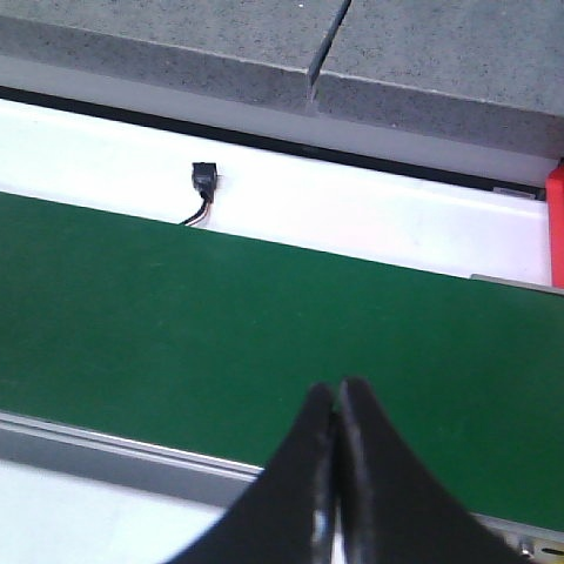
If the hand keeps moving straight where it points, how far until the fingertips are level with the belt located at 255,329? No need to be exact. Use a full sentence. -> To be level with the belt located at 255,329, the gripper must still advance 205 millimeters.
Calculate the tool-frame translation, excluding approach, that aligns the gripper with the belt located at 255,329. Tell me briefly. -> It's 51 millimeters to the left and 81 millimeters down.
